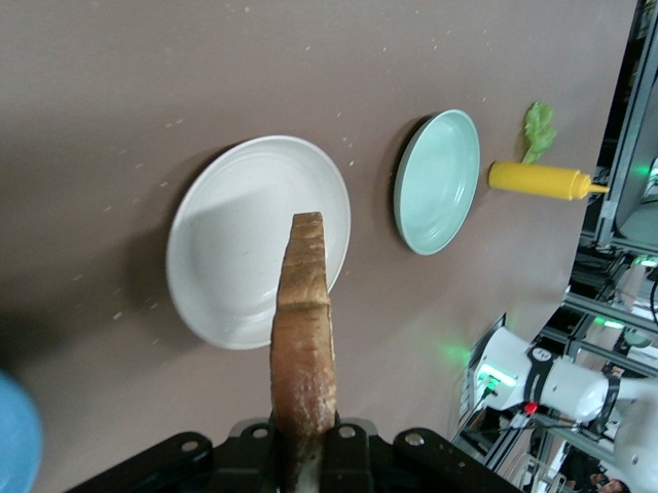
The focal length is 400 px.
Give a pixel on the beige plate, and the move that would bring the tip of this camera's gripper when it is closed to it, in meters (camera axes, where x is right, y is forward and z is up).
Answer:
(221, 267), offset (-0.090, 0.198, 0.047)

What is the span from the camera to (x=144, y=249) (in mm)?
310

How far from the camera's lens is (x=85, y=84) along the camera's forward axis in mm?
253

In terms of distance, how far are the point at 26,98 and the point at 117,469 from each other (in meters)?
0.236

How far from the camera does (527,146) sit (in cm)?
80.2

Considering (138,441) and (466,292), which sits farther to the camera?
(466,292)

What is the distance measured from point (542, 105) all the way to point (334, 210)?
59.1 centimetres

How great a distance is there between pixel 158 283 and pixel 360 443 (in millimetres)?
264

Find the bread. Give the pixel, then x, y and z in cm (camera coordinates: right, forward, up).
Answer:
(305, 329), at (-0.8, 12.1, -2.4)

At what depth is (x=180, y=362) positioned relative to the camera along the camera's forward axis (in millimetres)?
362

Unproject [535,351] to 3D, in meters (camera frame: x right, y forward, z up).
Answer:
(0.462, 0.902, -0.230)

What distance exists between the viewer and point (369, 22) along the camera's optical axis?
40.8 centimetres

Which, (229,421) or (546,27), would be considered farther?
(546,27)

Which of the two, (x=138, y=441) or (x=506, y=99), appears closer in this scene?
(x=138, y=441)

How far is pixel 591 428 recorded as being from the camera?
853mm

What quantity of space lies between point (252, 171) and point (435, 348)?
0.551m

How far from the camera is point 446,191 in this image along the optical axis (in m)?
0.606

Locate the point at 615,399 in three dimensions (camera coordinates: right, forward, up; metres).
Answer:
(0.581, 0.810, -0.304)

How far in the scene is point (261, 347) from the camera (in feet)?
1.411
